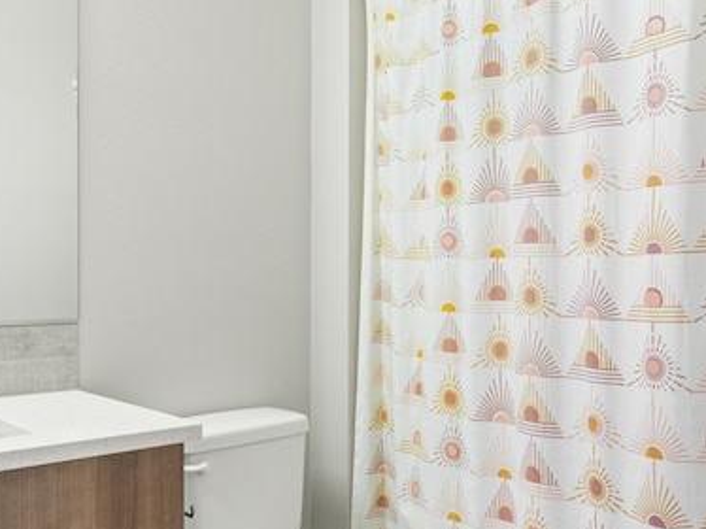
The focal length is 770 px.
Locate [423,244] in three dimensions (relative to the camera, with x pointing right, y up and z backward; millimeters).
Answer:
(179, 49, -1996)

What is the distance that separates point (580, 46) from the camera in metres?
1.63

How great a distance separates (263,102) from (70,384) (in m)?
0.93

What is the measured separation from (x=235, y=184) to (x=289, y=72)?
388mm

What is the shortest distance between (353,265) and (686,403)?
102 centimetres

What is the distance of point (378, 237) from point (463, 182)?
36cm

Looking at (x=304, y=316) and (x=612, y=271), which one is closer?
(x=612, y=271)

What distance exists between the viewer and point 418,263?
2012 mm

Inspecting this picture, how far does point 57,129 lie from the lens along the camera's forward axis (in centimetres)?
182

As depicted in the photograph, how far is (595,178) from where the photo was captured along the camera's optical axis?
159cm

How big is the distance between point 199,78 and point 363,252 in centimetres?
64

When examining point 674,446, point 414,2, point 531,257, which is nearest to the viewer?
point 674,446

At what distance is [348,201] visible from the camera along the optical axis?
7.20ft

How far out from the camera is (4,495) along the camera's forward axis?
4.10 ft

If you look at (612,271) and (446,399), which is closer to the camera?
(612,271)

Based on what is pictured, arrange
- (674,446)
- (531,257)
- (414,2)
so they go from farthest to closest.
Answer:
1. (414,2)
2. (531,257)
3. (674,446)

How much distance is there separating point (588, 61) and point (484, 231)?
433 mm

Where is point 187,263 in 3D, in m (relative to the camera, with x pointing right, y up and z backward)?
(-0.44, 0.00, -2.02)

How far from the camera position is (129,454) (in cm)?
140

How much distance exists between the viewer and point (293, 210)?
7.44 feet

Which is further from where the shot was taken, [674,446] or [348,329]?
[348,329]

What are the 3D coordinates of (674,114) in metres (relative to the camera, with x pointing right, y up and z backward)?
(0.58, 0.27, -1.45)

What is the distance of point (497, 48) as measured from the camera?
181 cm
